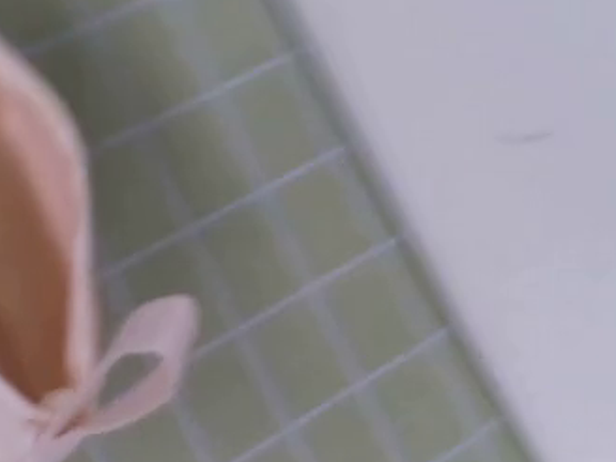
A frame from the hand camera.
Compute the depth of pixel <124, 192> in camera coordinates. ~48.3 centimeters
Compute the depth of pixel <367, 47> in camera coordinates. ~51.3 centimeters
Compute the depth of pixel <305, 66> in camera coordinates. ~53.7 centimeters
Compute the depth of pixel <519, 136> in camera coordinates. ~46.0 centimeters
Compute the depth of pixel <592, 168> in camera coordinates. ~43.5 centimeters
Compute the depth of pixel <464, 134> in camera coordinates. ~48.5 centimeters
